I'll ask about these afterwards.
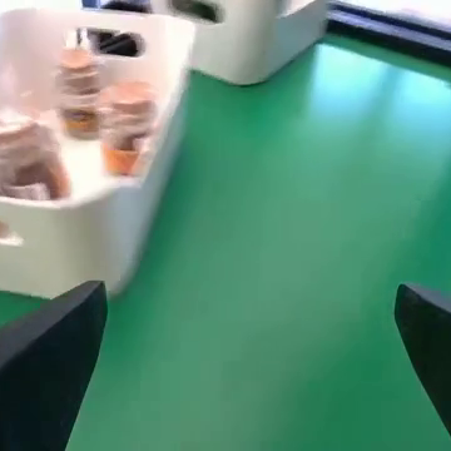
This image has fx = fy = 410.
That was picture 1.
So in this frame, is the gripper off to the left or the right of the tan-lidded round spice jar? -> Right.
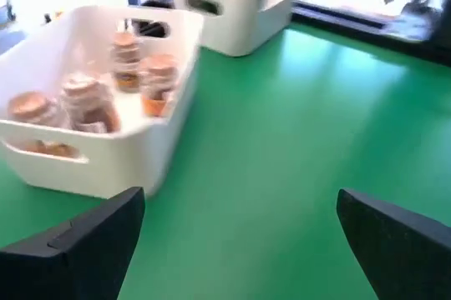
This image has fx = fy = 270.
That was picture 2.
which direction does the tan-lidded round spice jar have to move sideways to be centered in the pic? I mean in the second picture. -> Right.
